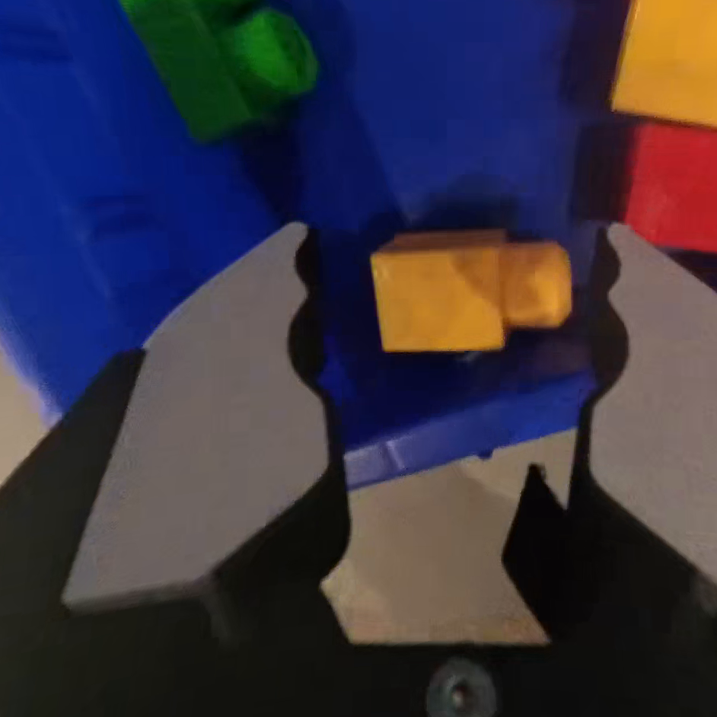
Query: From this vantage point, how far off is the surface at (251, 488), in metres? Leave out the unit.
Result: 0.076
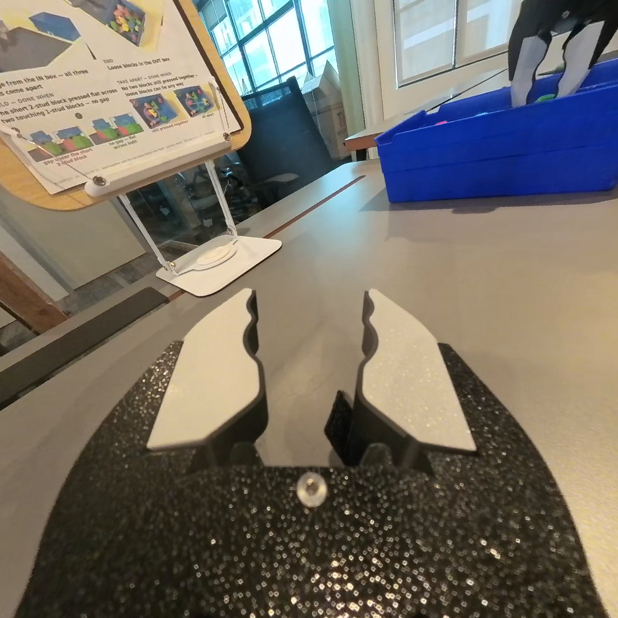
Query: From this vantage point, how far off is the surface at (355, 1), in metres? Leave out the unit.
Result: 3.047
